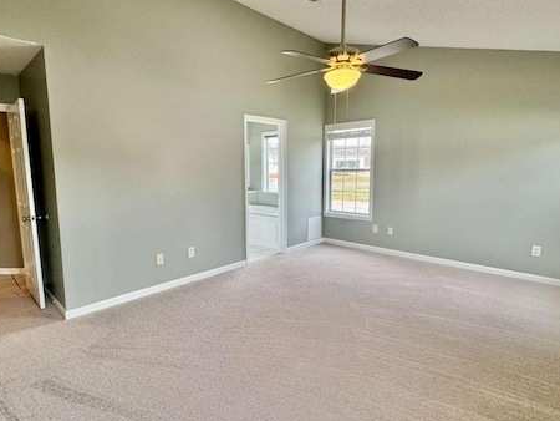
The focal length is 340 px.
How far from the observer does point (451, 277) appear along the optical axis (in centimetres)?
447

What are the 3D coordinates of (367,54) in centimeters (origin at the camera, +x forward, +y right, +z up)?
(249, 62, 112)

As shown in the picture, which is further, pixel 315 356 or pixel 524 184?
pixel 524 184

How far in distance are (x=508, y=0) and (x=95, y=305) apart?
4.42 metres

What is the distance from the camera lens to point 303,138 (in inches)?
217

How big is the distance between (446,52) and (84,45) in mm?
4295

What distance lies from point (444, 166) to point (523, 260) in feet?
4.88

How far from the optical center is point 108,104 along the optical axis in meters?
3.23

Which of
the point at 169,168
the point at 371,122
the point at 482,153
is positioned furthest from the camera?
the point at 371,122

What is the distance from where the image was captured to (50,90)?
9.35ft

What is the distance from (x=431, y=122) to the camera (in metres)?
4.87

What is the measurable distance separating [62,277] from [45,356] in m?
0.81

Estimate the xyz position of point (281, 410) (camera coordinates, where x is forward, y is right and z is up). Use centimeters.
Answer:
(204, 0, -118)

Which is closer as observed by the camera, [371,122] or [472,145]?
[472,145]

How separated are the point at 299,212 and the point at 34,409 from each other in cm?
424

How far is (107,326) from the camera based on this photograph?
118 inches

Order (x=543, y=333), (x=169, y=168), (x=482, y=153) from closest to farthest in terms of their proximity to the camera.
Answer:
(x=543, y=333), (x=169, y=168), (x=482, y=153)

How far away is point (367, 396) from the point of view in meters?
2.20

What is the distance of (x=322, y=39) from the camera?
535cm

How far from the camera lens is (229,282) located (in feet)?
13.7

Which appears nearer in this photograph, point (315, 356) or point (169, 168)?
point (315, 356)

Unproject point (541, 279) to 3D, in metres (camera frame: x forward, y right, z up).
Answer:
(4.32, 3.12, -0.83)

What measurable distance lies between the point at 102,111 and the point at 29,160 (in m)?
0.82
